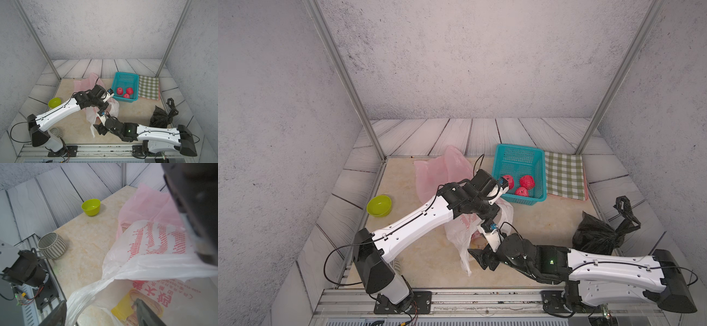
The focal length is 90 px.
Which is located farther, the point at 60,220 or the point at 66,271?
the point at 60,220

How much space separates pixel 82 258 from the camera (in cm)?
37.0

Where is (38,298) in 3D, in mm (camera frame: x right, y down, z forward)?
(-235, 168, 281)

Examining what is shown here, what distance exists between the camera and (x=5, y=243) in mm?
207

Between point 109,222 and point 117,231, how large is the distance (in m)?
0.099

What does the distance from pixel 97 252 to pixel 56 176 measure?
40.0 cm

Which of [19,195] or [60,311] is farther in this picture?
[19,195]

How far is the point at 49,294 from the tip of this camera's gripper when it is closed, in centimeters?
29.2

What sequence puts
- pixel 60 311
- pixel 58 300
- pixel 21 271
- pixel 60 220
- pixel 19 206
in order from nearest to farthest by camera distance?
pixel 60 311
pixel 21 271
pixel 58 300
pixel 19 206
pixel 60 220

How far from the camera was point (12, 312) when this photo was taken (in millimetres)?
263

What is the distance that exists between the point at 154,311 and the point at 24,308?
38.7 centimetres

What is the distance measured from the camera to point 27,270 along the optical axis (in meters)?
0.243

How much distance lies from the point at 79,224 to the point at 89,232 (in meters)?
0.095

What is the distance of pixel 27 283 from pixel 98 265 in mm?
234

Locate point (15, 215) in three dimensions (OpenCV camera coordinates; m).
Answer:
(-0.436, -0.125, 0.400)

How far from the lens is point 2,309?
0.888ft

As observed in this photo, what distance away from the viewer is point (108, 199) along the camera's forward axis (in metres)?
0.629

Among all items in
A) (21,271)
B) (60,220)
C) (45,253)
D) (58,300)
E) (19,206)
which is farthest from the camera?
(60,220)

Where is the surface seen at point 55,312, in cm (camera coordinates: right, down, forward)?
(-4.3, 5.2, 6.8)

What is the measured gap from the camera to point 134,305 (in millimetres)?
214

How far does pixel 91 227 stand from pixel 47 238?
206mm

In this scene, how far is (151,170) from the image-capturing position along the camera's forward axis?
0.565 metres

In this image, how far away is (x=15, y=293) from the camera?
11.25 inches

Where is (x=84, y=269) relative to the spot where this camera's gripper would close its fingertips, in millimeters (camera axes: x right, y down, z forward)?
(-89, 36, 249)

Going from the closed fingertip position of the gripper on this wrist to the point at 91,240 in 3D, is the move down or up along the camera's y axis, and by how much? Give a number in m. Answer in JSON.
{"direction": "up", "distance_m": 0.074}

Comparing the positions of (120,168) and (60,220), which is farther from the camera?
(120,168)

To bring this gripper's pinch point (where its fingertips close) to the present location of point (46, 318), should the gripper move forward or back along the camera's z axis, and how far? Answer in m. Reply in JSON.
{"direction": "back", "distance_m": 0.030}
